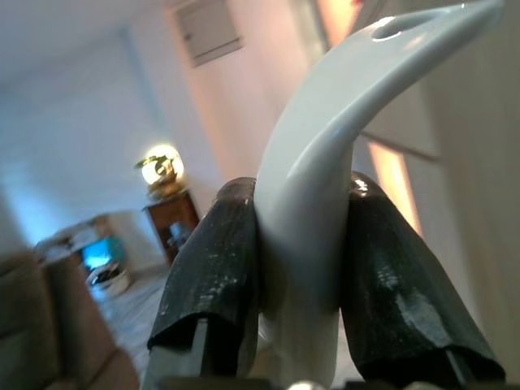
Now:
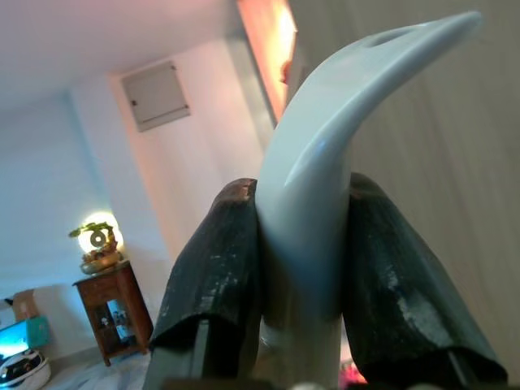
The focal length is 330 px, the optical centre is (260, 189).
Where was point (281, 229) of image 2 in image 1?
moved
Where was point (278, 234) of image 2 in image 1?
moved
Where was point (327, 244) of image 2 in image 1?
on the gripper
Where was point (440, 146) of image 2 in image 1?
out of view
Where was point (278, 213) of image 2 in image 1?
moved
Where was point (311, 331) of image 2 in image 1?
on the gripper
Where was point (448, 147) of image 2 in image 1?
out of view
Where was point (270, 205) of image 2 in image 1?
moved
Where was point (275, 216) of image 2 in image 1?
moved
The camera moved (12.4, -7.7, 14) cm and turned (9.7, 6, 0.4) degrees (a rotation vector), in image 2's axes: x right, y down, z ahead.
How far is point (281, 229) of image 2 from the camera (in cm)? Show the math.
In image 1: it moved, so can't triangulate
Depth by eye ~ 6.5 cm
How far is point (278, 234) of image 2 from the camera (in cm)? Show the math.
In image 1: it moved, so can't triangulate
Depth by eye ~ 6.6 cm
